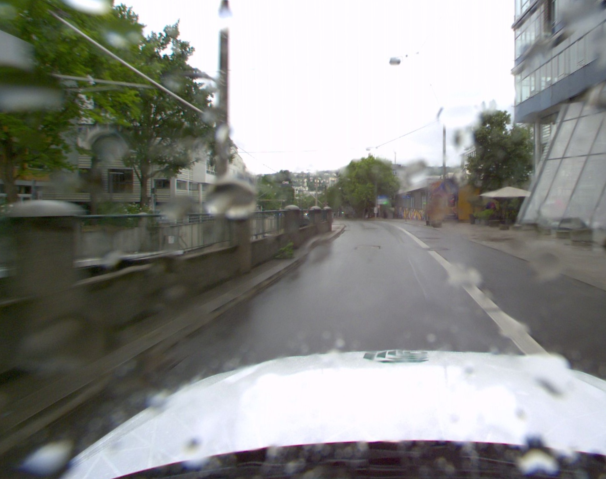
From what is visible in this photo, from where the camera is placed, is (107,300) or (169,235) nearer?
(107,300)

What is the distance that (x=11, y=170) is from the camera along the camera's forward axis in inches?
1148

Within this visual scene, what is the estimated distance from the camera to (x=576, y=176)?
57.3 ft

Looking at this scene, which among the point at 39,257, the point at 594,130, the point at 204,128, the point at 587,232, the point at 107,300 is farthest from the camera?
the point at 204,128

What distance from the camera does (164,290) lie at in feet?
19.5

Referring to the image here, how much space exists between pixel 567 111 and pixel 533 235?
9.07m

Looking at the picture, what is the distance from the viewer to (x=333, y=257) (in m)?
12.0

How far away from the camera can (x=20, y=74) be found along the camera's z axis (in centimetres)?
401

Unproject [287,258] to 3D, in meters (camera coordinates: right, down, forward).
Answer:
(-0.31, 0.47, 11.17)

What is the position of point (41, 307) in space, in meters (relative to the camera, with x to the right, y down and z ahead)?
(-2.17, 0.55, 4.07)

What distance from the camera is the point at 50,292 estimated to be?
4.06 meters

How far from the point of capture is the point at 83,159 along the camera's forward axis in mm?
54015

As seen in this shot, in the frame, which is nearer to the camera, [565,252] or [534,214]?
[565,252]

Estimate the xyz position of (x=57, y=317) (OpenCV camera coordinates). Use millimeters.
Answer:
(-2080, 650, 4136)

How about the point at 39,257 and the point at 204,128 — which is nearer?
the point at 39,257

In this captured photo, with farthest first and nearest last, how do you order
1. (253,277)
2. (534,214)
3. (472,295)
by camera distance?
(534,214) > (253,277) > (472,295)

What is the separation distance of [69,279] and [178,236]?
7.41ft

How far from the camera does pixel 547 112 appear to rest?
23182mm

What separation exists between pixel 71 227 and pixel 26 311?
0.76 metres

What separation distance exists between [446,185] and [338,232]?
65.7ft

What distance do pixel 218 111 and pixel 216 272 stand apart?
3.30 metres

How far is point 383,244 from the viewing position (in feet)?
48.9

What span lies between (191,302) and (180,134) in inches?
1447
